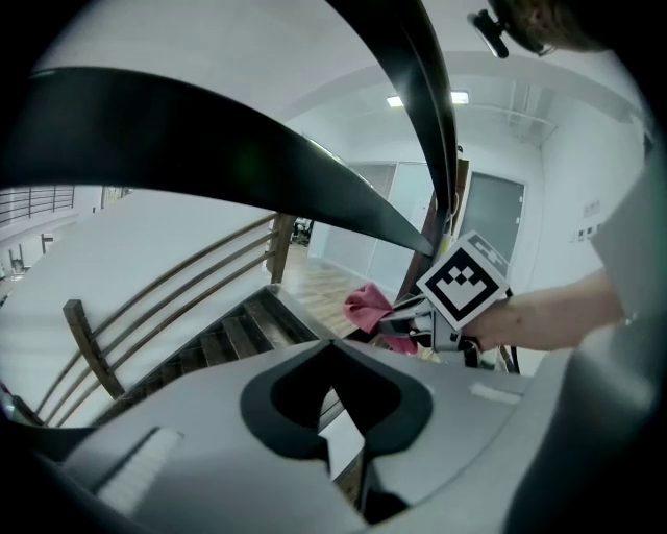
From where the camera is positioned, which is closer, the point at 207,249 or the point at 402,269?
the point at 207,249

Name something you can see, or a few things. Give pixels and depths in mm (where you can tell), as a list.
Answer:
- cloth (365, 306): 241 mm
- handrail (207, 156)

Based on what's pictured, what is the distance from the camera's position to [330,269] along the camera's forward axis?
274.1 cm

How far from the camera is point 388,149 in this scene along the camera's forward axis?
2.372 meters

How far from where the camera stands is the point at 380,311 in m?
0.230

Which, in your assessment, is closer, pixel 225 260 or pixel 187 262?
pixel 187 262

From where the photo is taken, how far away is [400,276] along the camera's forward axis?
7.786 ft

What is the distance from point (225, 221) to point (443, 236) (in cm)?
141.4

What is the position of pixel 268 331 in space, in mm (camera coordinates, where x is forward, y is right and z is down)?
(1118, -486, 496)

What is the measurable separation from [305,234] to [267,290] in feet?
10.444

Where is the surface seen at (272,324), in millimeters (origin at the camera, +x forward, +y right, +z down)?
(1205, -483, 476)

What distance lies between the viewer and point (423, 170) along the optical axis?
6.773 ft

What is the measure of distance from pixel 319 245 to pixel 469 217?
2.685 metres

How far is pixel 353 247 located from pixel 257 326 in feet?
7.291

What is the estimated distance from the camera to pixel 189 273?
1.000 meters

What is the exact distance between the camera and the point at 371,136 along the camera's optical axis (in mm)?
2536

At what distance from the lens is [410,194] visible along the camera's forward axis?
7.353 ft

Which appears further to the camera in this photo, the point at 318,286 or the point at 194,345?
the point at 318,286
